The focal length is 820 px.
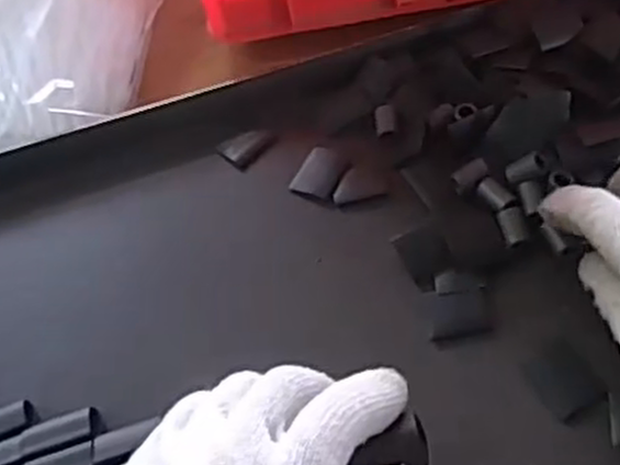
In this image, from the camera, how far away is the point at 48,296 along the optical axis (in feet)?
1.567

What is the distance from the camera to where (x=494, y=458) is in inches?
14.84

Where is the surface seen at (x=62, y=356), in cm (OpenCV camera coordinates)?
(-12.7, 6.2, 45.7)

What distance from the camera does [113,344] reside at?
17.97 inches

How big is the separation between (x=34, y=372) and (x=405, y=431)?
0.713 ft

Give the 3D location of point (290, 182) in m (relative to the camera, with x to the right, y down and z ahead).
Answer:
(-0.011, -0.030, 0.484)

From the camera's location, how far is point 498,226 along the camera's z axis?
42.8 centimetres

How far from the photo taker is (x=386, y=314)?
430 millimetres

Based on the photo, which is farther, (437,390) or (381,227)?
(381,227)

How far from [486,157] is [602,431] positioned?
0.153 meters

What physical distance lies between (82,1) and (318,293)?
0.261 metres

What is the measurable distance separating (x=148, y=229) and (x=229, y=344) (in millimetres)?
91

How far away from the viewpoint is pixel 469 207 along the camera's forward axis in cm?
43.6

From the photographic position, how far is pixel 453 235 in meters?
0.432

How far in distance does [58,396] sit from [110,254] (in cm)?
8.3

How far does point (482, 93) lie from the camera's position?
0.462 meters

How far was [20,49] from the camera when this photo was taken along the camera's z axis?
53.2cm

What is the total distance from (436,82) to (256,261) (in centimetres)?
14.7

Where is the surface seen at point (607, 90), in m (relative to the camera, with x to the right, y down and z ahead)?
(0.171, -0.081, 0.451)
